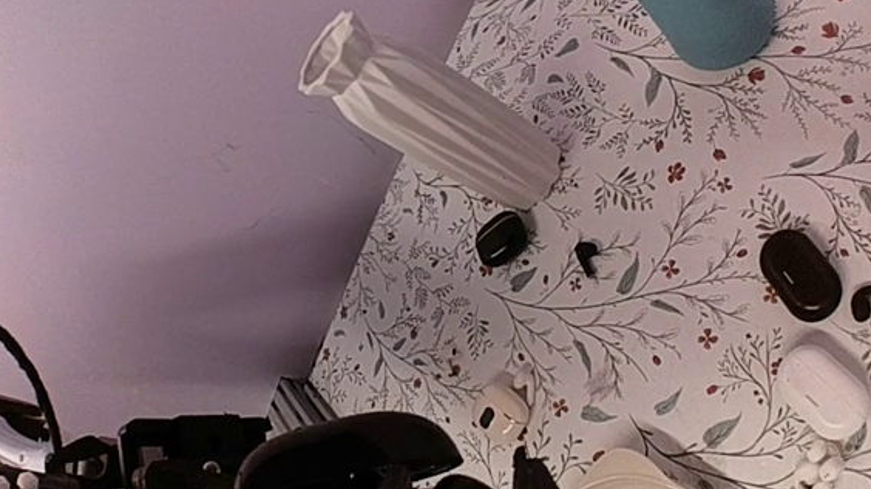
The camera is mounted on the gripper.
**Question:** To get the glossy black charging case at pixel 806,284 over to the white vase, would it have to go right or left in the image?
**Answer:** left

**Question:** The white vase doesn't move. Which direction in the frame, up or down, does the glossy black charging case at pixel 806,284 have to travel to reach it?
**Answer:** up

